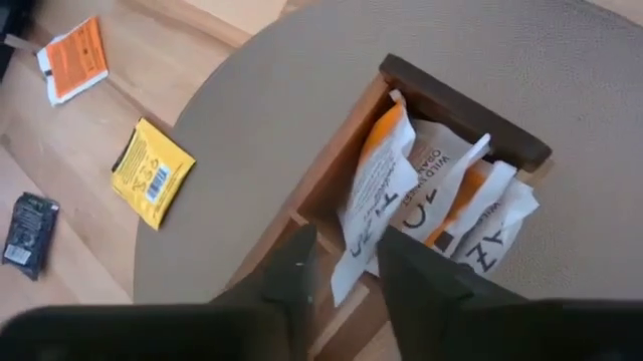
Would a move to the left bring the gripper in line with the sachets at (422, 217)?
No

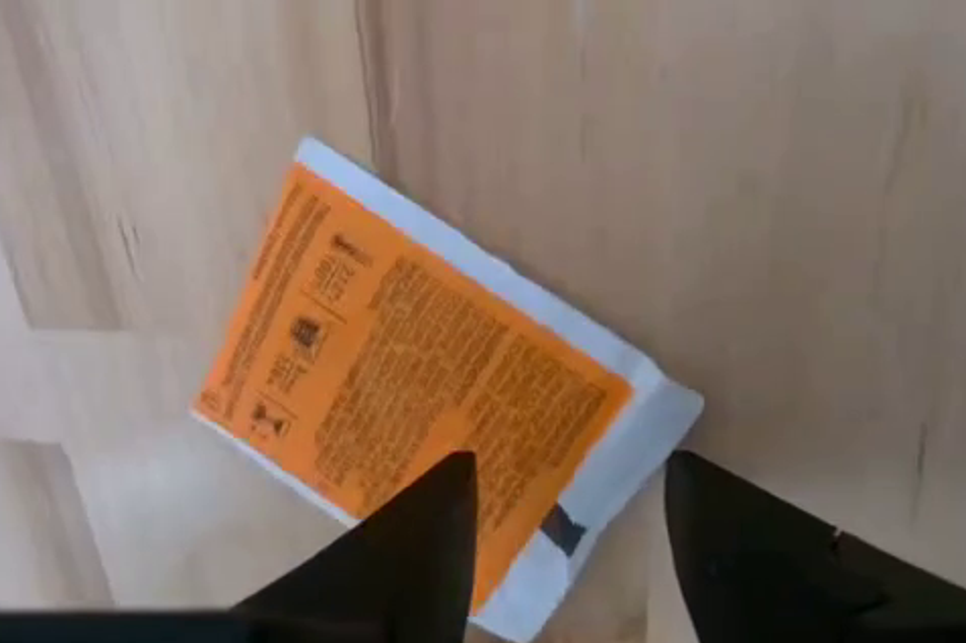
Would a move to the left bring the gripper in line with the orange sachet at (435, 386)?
Yes

